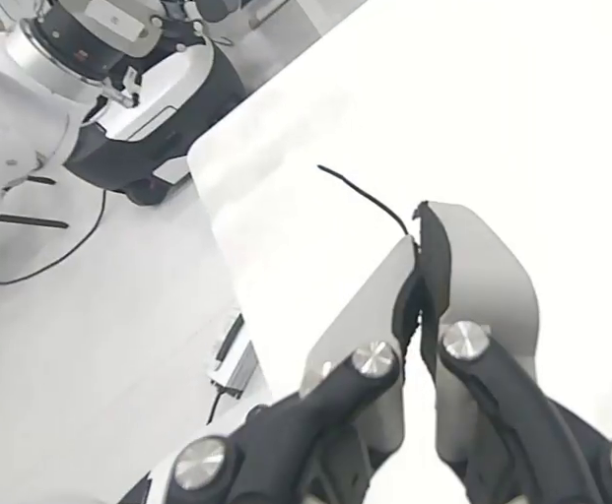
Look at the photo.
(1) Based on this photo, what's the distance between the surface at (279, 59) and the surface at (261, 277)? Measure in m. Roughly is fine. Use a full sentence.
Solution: Measured point to point, the surface at (279, 59) and the surface at (261, 277) are 1.67 m apart.
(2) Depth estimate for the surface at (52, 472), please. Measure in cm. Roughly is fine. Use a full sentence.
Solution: The z-distance from the camera to the surface at (52, 472) is 164 cm.
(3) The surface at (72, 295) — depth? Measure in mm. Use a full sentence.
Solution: The camera is separated from the surface at (72, 295) by 2002 mm.
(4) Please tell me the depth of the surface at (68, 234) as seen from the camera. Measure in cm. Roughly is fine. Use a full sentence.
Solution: The surface at (68, 234) has a depth from the camera of 222 cm.
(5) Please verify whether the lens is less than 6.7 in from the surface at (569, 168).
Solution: Nope.
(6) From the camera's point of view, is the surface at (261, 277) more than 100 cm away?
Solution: Nope.
